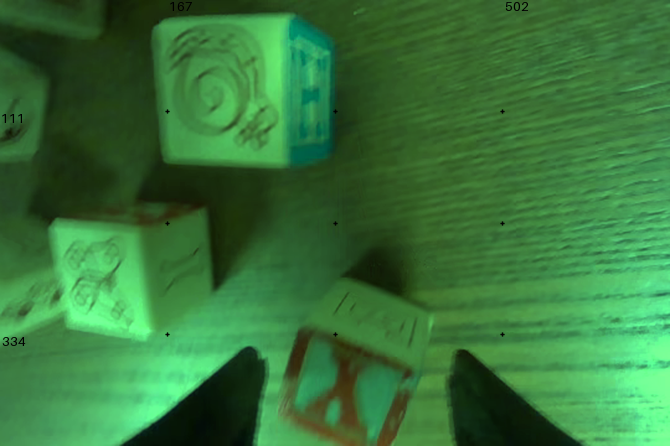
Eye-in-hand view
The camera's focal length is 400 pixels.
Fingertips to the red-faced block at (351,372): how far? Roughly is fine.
4 mm
